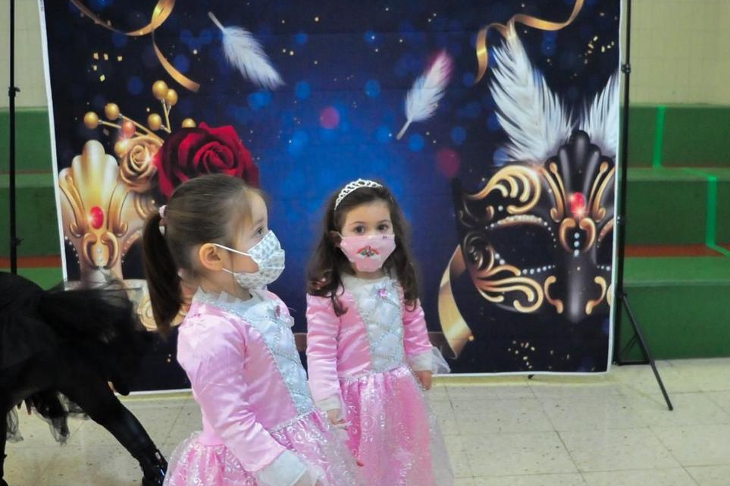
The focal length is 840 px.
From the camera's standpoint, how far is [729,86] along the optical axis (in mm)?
5173

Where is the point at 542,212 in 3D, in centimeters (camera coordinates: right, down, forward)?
(70, -12, 325)

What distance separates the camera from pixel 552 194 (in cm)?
323

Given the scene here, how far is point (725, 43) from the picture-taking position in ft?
17.0

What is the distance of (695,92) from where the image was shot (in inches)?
212

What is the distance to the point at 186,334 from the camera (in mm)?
1499

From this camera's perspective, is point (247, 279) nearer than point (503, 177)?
Yes

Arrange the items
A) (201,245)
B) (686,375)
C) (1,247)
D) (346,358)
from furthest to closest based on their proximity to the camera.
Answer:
(1,247) → (686,375) → (346,358) → (201,245)

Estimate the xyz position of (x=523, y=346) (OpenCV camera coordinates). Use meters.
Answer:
(0.65, 0.42, 3.37)

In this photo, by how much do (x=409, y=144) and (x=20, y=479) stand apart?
1.78m

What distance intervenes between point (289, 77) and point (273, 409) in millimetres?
1881

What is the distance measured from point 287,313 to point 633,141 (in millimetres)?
3728

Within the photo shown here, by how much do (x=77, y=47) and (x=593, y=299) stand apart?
2.17 meters

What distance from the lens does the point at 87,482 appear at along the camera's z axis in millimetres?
2714

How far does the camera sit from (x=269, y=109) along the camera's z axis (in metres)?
3.20

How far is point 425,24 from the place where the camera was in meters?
3.14

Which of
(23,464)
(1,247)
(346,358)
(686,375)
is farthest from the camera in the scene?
(1,247)

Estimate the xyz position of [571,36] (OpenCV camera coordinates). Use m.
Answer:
(0.77, -0.76, 3.14)

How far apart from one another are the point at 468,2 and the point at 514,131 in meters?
0.50

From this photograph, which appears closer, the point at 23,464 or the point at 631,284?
the point at 23,464

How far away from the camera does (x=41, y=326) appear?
248 cm

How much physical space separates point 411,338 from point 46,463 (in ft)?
4.94

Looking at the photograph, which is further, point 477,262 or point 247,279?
point 477,262
